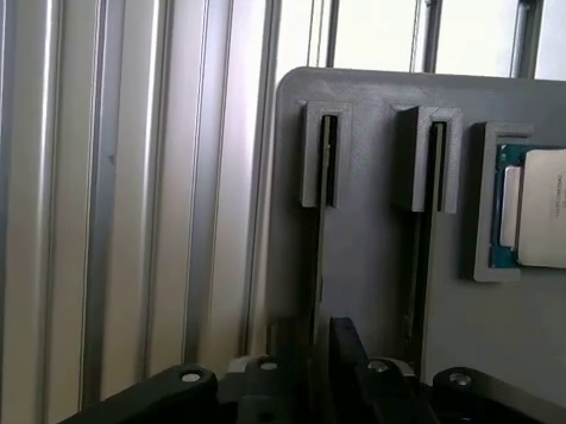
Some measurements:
(1) What is the distance between the camera and the spot at 533,276?
Solution: 0.181 m
(2) Estimate how far from the lens the spot at 412,299 is.
Solution: 0.174 m
(3) Camera distance of the spot at 281,67?
Solution: 0.175 m
(4) depth from camera for the spot at 241,337
Solution: 0.185 m
(5) Tell me the distance between the camera and the spot at 150,87.
Solution: 0.175 m
(6) Can you tell how far the spot at 549,373 is from the camera?
Solution: 0.186 m
(7) I need the actual distance from the spot at 285,223 to the spot at 533,276, not the on-screen one.
Solution: 0.097 m
(8) How far does the spot at 285,223 lie from the point of view of this shot?
Solution: 0.178 m
